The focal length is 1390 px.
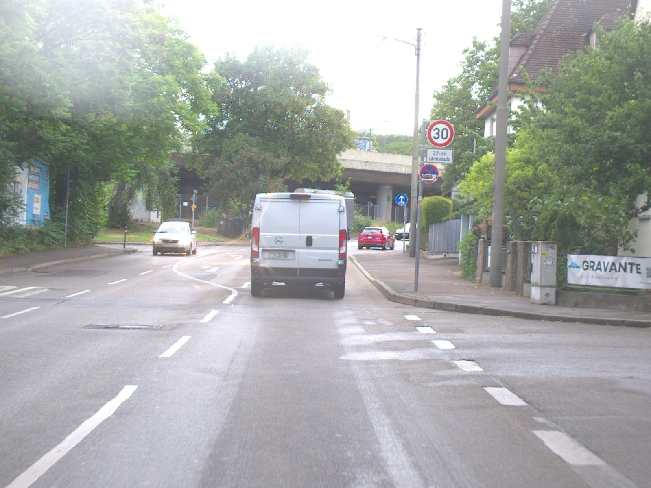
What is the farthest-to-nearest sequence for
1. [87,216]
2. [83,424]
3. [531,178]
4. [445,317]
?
[87,216], [531,178], [445,317], [83,424]

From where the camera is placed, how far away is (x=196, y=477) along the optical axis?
866 centimetres

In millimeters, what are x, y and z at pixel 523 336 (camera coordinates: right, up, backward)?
(3040, -1417, -21390)

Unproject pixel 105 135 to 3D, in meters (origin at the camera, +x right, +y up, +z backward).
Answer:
(-8.54, 4.18, -54.11)

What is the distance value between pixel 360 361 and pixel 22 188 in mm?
30100

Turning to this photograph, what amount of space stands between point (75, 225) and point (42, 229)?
4584mm

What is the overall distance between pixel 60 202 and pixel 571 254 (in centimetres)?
3019

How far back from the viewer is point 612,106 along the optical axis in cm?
2529

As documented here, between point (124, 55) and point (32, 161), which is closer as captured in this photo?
point (32, 161)

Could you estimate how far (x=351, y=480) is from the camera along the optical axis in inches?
337

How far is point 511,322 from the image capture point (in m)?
24.7

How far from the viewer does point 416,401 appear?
503 inches

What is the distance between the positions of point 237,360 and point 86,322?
6165 millimetres

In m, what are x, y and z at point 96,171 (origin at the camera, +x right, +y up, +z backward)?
(-9.54, 2.99, -58.06)

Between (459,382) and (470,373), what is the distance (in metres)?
1.25

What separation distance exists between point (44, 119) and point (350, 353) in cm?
2602

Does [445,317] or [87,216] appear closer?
[445,317]

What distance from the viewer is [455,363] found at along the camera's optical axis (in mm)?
16449

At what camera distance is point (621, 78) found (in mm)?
25740

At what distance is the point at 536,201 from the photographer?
3392cm

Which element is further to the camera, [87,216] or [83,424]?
[87,216]

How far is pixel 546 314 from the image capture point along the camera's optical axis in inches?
986

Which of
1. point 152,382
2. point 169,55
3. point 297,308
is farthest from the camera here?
point 169,55
